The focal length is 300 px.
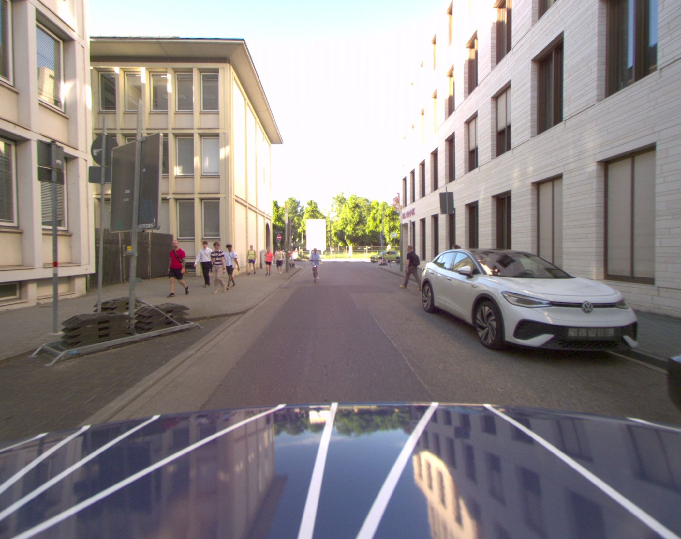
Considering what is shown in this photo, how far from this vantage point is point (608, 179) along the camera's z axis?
7.45m

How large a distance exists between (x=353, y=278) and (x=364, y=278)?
669 millimetres

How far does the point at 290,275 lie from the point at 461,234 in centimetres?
1020

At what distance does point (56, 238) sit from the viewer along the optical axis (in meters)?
7.64

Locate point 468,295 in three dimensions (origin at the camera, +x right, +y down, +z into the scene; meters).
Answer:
(2.23, 0.44, 5.26)

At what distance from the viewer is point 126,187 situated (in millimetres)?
4959

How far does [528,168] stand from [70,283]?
14449 mm

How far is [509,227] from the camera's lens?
11597 millimetres

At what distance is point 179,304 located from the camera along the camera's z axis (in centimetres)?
879

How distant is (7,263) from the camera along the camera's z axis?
651 centimetres

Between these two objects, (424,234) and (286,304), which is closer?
(286,304)

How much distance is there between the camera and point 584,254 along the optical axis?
796cm

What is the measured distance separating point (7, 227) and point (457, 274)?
32.8 ft

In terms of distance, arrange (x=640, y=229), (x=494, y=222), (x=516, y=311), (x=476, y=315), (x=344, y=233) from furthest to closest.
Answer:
1. (x=344, y=233)
2. (x=494, y=222)
3. (x=640, y=229)
4. (x=476, y=315)
5. (x=516, y=311)

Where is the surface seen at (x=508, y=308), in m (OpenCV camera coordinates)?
(2.38, 0.55, 4.29)

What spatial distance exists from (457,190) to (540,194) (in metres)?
5.85

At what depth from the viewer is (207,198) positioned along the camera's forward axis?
14816 mm

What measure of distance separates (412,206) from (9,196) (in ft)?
71.4

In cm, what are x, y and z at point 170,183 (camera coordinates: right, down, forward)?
(-862, -438, 1468)

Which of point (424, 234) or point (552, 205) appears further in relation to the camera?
point (424, 234)

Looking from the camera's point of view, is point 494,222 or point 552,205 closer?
point 552,205

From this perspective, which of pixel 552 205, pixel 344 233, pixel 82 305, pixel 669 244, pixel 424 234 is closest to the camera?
pixel 669 244

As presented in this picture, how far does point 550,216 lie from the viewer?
31.0 ft
